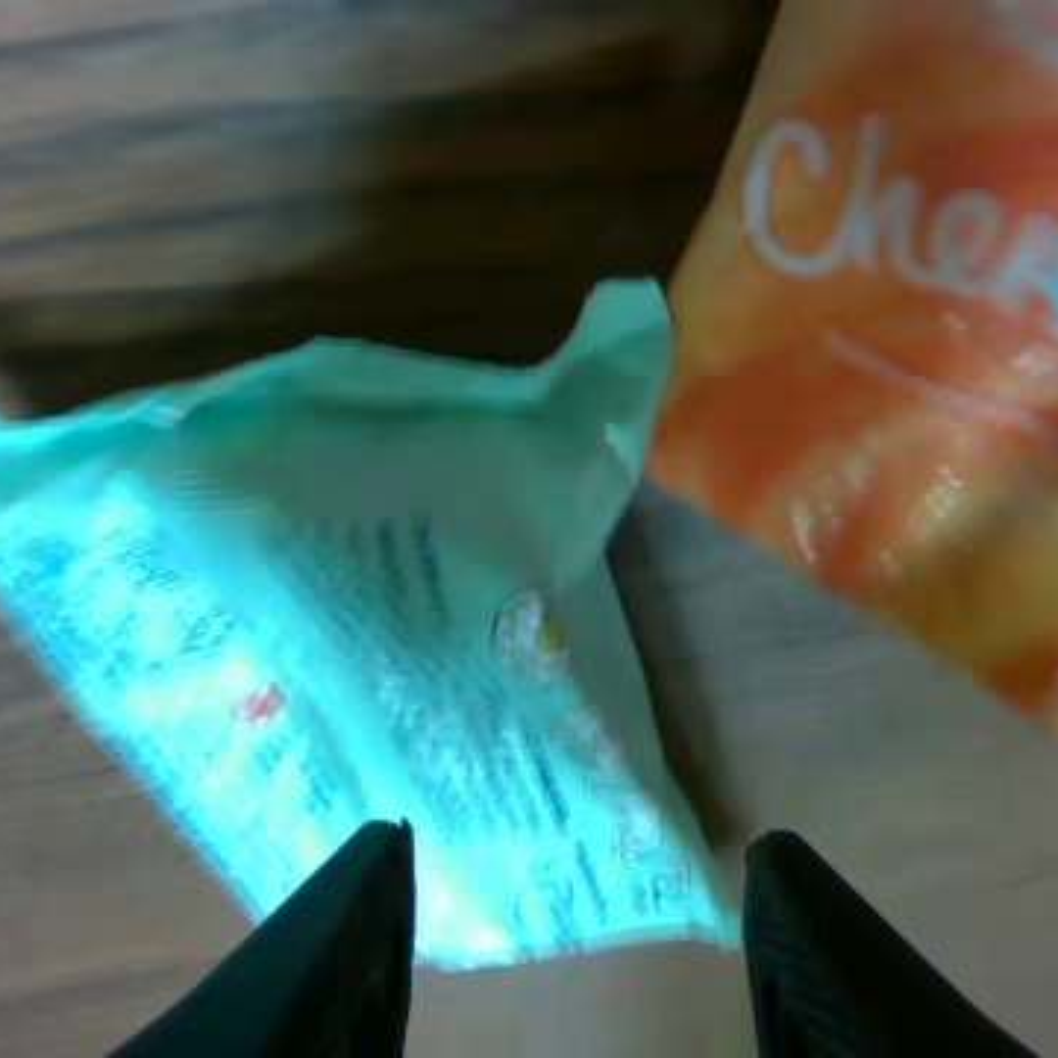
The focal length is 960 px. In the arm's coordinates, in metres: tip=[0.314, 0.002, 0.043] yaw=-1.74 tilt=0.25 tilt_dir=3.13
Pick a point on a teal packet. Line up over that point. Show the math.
Teal packet: pixel (333, 677)
Spot straight below the gripper: (581, 711)
Offset right in the image: about -0.028 m
Offset up in the image: about 0.006 m
Image right, in the arm's axes = (cos(yaw), sin(yaw)) = (cos(-1.74), sin(-1.74)) = (-0.168, -0.986)
Image up, in the arm's axes = (-sin(yaw), cos(yaw)) = (0.986, -0.168)
Move = offset right * image right + offset up * image up = -0.028 * (-0.168, -0.986) + 0.006 * (0.986, -0.168) = (0.011, 0.027) m
Goal = tip + move = (0.314, 0.002) + (0.011, 0.027) = (0.325, 0.029) m
Distance to move = sqrt(0.011^2 + 0.027^2) = 0.029 m
Lined up already (within 0.02 m)? 0.029 >= 0.02, so no
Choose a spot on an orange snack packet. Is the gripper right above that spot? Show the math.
Orange snack packet: pixel (1024, 383)
Spot straight below the gripper: (581, 711)
Offset right in the image: about 0.035 m
Offset up in the image: about 0.049 m
Image right, in the arm's axes = (cos(yaw), sin(yaw)) = (cos(-1.74), sin(-1.74)) = (-0.168, -0.986)
Image up, in the arm's axes = (-sin(yaw), cos(yaw)) = (0.986, -0.168)
Move = offset right * image right + offset up * image up = 0.035 * (-0.168, -0.986) + 0.049 * (0.986, -0.168) = (0.042, -0.043) m
Goal = tip + move = (0.314, 0.002) + (0.042, -0.043) = (0.356, -0.041) m
Distance to move = sqrt(0.042^2 + (-0.043)^2) = 0.060 m
Lined up (within 0.02 m)? 0.060 >= 0.02, so no
